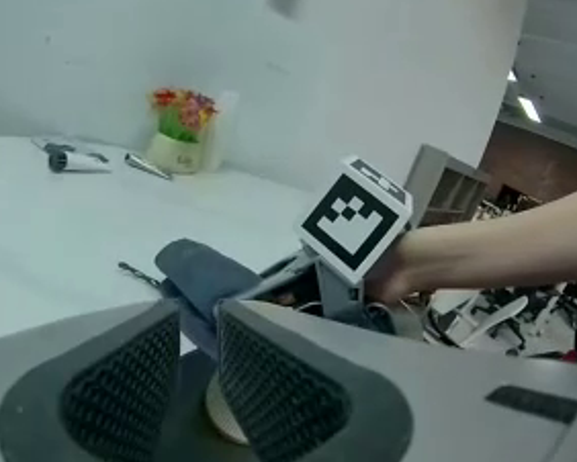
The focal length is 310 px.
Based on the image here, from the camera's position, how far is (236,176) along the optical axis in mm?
823

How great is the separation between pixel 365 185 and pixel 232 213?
41.6cm

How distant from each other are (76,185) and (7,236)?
0.613ft

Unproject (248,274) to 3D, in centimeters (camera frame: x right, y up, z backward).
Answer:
(-3.9, -4.5, -31.9)

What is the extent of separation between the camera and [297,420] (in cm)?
8.4

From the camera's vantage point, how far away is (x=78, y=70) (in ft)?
1.631

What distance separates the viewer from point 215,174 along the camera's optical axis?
0.772 meters

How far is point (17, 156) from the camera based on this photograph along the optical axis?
400mm

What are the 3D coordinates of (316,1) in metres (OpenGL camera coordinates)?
(0.117, 0.645, -0.747)

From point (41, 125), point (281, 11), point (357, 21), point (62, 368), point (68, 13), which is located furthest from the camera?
point (357, 21)

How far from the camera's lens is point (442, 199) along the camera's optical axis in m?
1.605

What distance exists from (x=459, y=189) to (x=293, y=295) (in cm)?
170.9

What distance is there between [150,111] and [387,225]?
619 mm

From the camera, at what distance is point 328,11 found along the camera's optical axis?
0.789 meters

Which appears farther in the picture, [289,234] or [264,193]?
[264,193]

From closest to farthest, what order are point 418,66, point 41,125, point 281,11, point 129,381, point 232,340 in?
point 129,381 < point 232,340 < point 41,125 < point 281,11 < point 418,66

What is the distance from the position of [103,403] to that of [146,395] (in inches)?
0.90

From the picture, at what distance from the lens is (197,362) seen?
29.5 cm

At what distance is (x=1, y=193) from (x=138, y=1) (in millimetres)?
506

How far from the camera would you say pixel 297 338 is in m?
0.094

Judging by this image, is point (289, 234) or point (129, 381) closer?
point (129, 381)

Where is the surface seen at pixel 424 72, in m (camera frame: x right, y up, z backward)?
(0.610, 0.629, -1.207)

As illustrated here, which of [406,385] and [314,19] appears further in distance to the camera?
[314,19]
